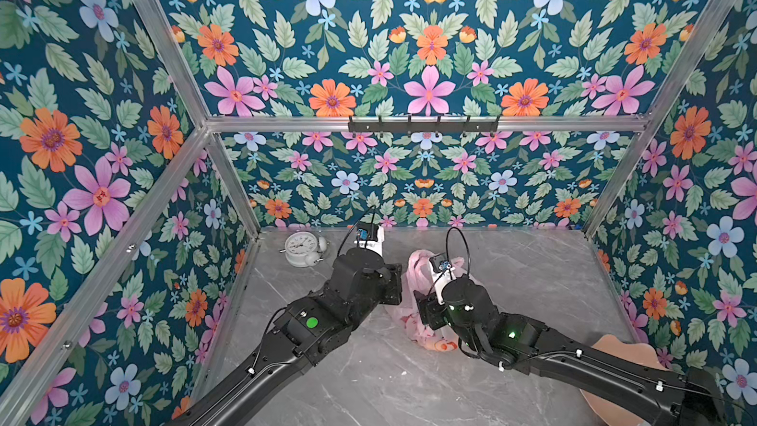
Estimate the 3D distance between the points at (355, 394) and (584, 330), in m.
0.657
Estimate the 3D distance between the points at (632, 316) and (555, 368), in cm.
72.7
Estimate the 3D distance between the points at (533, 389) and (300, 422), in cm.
57.8
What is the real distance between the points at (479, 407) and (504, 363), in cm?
38.0
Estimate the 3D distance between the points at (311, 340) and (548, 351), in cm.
33.3
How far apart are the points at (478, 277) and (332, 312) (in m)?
0.682
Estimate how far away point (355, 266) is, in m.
0.485
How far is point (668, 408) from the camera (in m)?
0.420
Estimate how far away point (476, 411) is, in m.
0.852
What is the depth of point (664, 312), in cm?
93.0
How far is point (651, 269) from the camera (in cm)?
97.7
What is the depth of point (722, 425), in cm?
45.3
